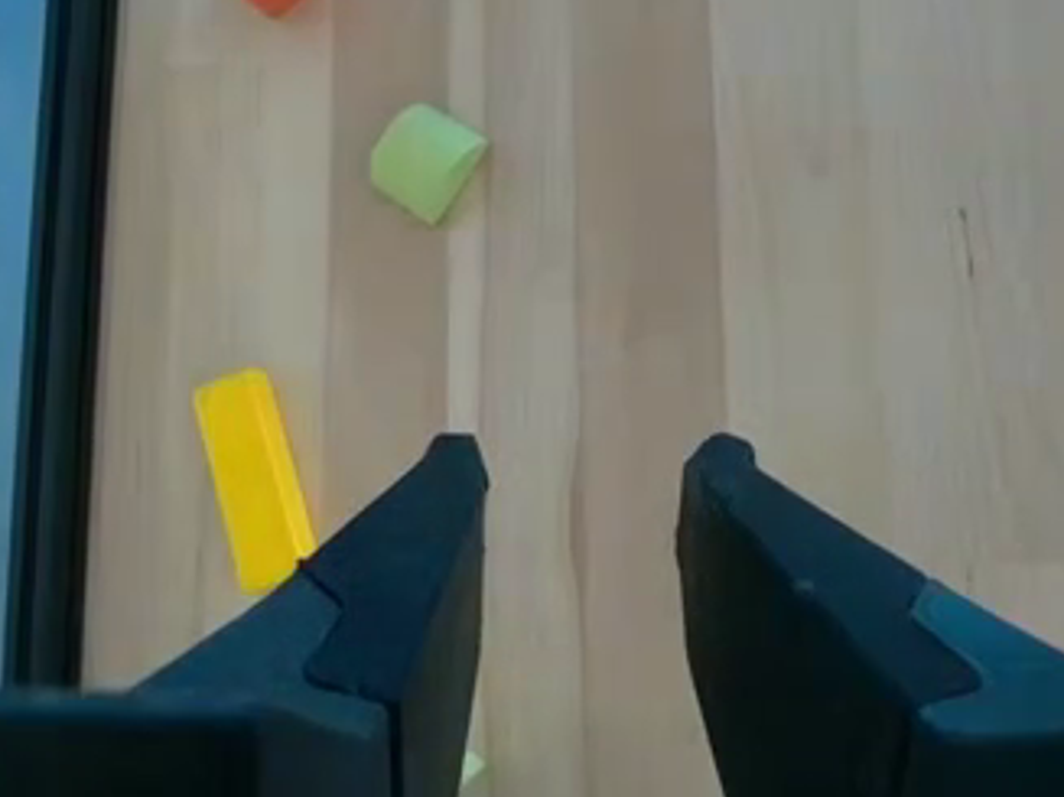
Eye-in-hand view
* **distance the yellow block at pixel (232,405) to the light green block at pixel (427,151):** 11.5 centimetres
* **the light green block at pixel (427,151) - width:** 3.4 centimetres
* **camera-to-yellow block at pixel (232,405) distance:** 37.9 centimetres
* **the light green block at pixel (427,151) z distance from camera:** 37.0 centimetres
